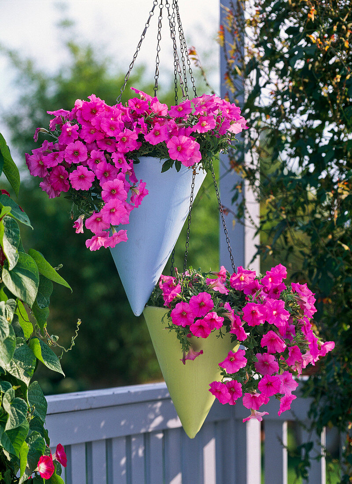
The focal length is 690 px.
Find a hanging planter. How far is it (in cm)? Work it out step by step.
Location: (223, 335)
Endpoints: (153, 344), (332, 342)
Size in pixels = sqrt((332 - 153)**2 + (344 - 342)**2) = 179 px
Actual size ~ 41.6 cm
Distance from the camera = focal length * actual size / size in pixels = 690 * 41.6 / 179 = 160.4 cm
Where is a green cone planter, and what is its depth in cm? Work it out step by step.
Location: (189, 372)
Endpoints: (164, 308), (203, 423)
Size in pixels = sqrt((203 - 164)**2 + (423 - 308)**2) = 121 px
Actual size ~ 29.1 cm
Distance from the camera = focal length * actual size / size in pixels = 690 * 29.1 / 121 = 165.9 cm
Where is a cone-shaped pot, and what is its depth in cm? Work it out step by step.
Location: (153, 229)
Endpoints: (133, 311), (174, 166)
Size in pixels = sqrt((174 - 133)**2 + (311 - 166)**2) = 151 px
Actual size ~ 35.7 cm
Distance from the camera = focal length * actual size / size in pixels = 690 * 35.7 / 151 = 163.1 cm
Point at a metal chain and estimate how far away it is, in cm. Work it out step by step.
Location: (222, 217)
Endpoints: (210, 161), (234, 271)
Size in pixels = sqrt((234 - 210)**2 + (271 - 161)**2) = 113 px
Actual size ~ 27.9 cm
Distance from the camera = focal length * actual size / size in pixels = 690 * 27.9 / 113 = 170.4 cm
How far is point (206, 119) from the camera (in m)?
1.561
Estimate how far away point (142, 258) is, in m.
1.617
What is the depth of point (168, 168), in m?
1.565
